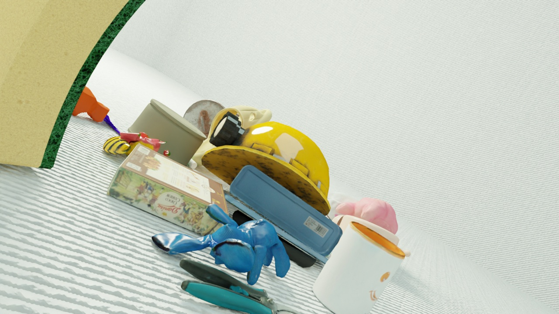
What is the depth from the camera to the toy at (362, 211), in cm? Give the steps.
Opposite edges: (330, 200), (396, 220)
True size across the view: about 17.9 cm
Apparent size = sqrt((396 - 330)^2 + (220 - 200)^2) = 69 px
Focal length: about 400 px
Distance from the camera = focal length * true size / apparent size = 400 * 17.9 / 69 = 103.8 cm
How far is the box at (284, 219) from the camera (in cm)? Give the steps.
Opposite edges: (233, 179), (334, 248)
True size across the view: about 19.4 cm
Apparent size = sqrt((334 - 233)^2 + (248 - 179)^2) = 122 px
Distance from the camera = focal length * true size / apparent size = 400 * 19.4 / 122 = 63.6 cm
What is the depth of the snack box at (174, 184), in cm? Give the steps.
Opposite edges: (122, 162), (227, 212)
True size across the view: about 16.1 cm
Apparent size = sqrt((227 - 122)^2 + (212 - 162)^2) = 116 px
Distance from the camera = focal length * true size / apparent size = 400 * 16.1 / 116 = 55.5 cm
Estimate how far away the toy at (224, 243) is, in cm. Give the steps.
Opposite edges: (164, 233), (281, 277)
True size across the view: about 14.1 cm
Apparent size = sqrt((281 - 164)^2 + (277 - 233)^2) = 125 px
Distance from the camera = focal length * true size / apparent size = 400 * 14.1 / 125 = 45.1 cm
